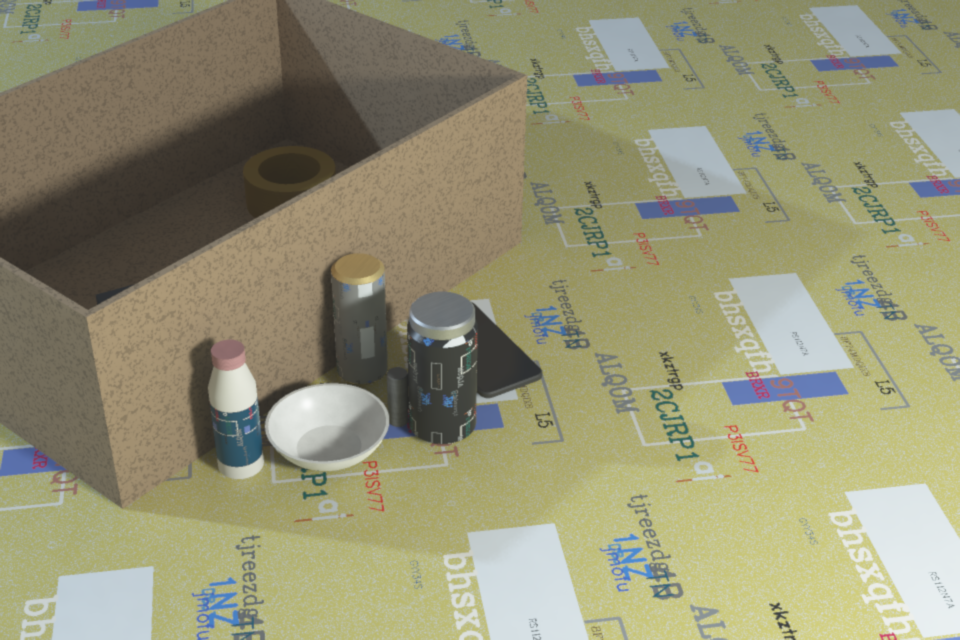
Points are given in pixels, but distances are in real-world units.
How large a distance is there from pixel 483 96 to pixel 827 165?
56.3 cm

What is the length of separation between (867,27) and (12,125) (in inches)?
52.18

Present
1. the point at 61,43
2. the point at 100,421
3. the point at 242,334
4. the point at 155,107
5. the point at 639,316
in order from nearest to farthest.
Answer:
the point at 100,421 → the point at 242,334 → the point at 639,316 → the point at 155,107 → the point at 61,43

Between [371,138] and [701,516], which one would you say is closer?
[701,516]

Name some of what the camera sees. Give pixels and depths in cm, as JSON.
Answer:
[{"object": "bottle", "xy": [234, 412], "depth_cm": 128.4}, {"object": "can", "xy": [360, 318], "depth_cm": 139.5}]

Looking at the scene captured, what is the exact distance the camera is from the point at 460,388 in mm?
1333

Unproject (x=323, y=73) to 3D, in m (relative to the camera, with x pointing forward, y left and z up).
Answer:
(1.757, 0.197, 0.310)

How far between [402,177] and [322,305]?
156 mm

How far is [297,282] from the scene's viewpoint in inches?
53.92

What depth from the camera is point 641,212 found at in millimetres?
1733

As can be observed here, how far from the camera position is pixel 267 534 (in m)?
1.273

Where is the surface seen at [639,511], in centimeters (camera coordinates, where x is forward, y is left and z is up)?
(130.4, -14.9, -17.9)

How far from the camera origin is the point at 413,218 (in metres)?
1.481

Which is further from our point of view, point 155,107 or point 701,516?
point 155,107

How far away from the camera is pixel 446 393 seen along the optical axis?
1.331 meters

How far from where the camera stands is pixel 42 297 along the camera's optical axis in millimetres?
1204

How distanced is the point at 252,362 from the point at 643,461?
0.393 metres

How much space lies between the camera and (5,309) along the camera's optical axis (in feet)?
4.146
